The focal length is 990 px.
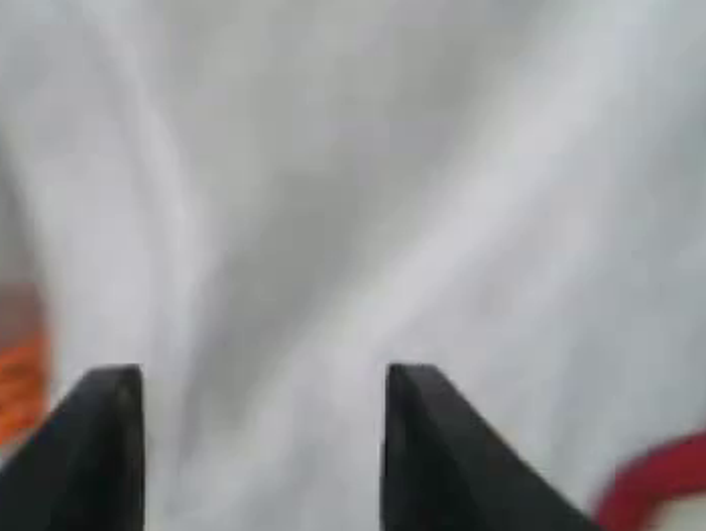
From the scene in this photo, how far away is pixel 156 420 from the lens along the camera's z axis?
0.164 metres

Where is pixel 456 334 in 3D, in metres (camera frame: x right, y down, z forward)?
(0.017, 0.011, 0.169)

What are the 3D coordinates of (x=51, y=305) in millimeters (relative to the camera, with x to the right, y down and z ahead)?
(-47, 6, 153)

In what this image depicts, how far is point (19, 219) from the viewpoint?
0.147m

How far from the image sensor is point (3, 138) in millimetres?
142

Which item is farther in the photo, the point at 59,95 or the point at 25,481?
the point at 59,95

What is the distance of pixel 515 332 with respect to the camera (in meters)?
0.172

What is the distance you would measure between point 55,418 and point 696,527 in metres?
0.133

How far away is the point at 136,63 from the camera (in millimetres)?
142

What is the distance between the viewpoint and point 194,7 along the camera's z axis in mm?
141

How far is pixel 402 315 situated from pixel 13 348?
0.063m

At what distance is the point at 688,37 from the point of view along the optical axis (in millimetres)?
158

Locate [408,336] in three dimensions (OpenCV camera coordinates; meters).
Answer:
(0.009, 0.011, 0.167)

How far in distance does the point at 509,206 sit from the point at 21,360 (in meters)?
0.081

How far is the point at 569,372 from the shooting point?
176mm

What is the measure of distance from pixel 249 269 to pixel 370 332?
0.023 m

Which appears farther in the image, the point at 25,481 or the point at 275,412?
the point at 275,412

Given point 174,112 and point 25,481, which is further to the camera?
point 174,112

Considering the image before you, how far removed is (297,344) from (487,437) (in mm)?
67

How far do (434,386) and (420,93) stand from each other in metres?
0.057

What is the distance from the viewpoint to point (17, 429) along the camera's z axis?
15.9cm
